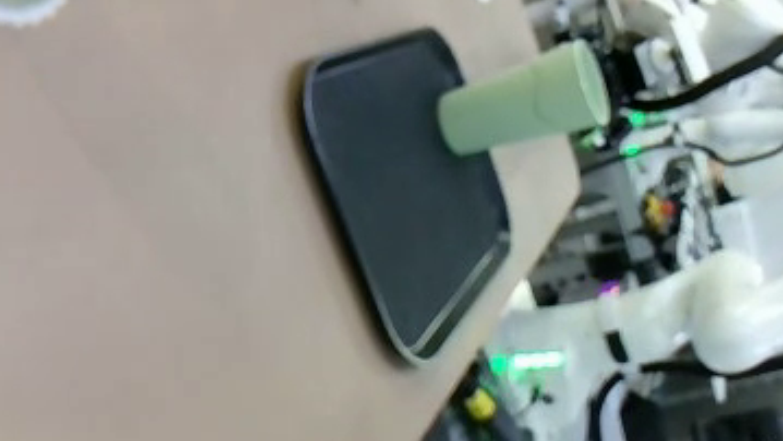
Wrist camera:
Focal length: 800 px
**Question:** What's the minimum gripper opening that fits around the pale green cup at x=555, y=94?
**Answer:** around 6.9 cm

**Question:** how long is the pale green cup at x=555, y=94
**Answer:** around 17.2 cm

